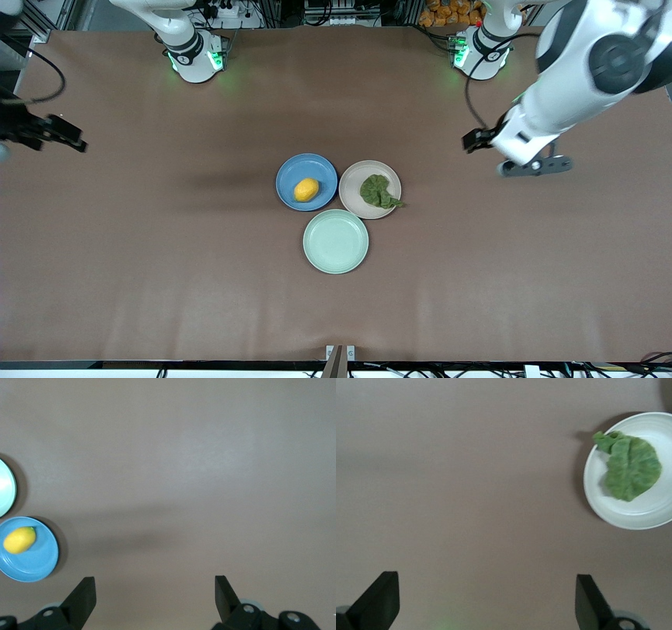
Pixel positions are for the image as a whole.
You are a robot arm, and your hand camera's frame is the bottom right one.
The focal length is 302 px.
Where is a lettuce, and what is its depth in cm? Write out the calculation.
Position in the image: (630, 467)
Edge pixels: (606, 468), (657, 456)
Apparent span = sqrt((657 - 606)**2 + (468 - 456)**2) = 52 px
Actual span ~ 8.2 cm
Depth = focal length * actual span / apparent span = 302 * 8.2 / 52 = 47.6 cm
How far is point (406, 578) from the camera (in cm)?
58.1
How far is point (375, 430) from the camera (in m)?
0.491
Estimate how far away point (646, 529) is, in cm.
54.3
